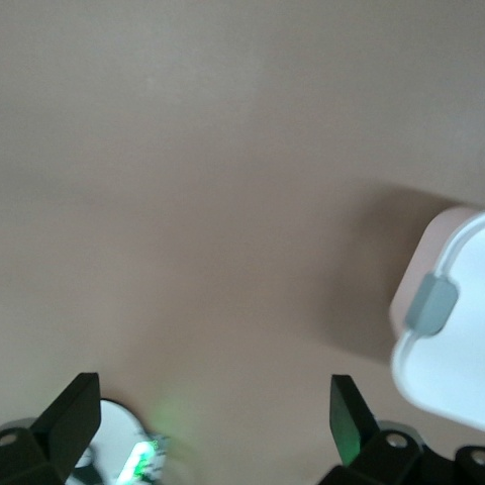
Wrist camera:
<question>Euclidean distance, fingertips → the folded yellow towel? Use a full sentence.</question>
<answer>There isn't a folded yellow towel in this view.</answer>
